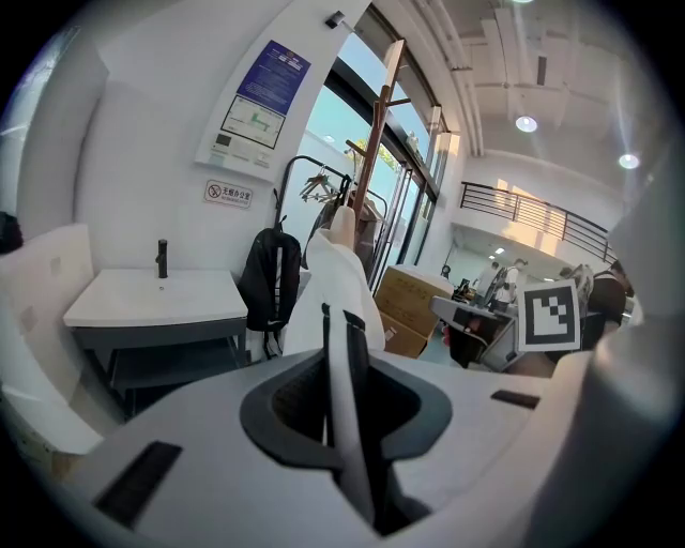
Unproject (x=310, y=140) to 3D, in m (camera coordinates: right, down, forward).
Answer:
(-0.259, -1.103, 1.135)

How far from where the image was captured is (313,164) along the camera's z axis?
3.529ft

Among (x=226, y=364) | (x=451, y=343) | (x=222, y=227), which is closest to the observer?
(x=451, y=343)

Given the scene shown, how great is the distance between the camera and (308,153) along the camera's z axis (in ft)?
3.840

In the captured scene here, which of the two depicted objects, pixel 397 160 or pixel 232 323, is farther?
pixel 397 160

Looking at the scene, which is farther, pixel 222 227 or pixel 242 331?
pixel 222 227

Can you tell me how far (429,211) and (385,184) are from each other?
82.18 inches

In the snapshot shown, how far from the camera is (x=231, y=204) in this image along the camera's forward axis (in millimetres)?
710

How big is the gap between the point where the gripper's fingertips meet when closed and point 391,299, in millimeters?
805

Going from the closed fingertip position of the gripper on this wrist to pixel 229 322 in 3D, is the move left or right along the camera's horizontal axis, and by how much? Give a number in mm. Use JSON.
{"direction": "left", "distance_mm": 431}

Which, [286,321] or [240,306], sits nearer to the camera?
[240,306]

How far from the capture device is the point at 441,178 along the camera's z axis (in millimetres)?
3223

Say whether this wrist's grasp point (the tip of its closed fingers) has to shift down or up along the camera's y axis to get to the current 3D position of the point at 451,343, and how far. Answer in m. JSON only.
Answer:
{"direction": "down", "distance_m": 0.046}

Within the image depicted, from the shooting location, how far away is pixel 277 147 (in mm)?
710

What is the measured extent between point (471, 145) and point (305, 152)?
526.7 cm

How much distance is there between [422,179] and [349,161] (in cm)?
181.9

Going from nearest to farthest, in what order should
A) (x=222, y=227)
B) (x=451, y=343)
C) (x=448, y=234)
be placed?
(x=451, y=343) → (x=222, y=227) → (x=448, y=234)

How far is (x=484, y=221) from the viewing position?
3465mm

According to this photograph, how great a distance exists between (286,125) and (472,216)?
4981 mm

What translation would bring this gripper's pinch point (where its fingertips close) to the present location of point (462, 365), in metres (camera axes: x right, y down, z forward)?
(0.151, 0.071, 0.055)

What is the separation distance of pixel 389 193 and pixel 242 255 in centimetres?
201.9

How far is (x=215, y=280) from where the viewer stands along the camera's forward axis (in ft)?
2.217

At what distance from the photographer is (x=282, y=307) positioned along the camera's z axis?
84.0cm

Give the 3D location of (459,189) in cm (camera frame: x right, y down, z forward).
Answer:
(333.6, -229.7, 368.8)

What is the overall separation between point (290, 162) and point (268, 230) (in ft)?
1.365

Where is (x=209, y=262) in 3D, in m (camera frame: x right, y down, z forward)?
(-0.708, -0.045, 0.724)

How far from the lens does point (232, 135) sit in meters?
0.539
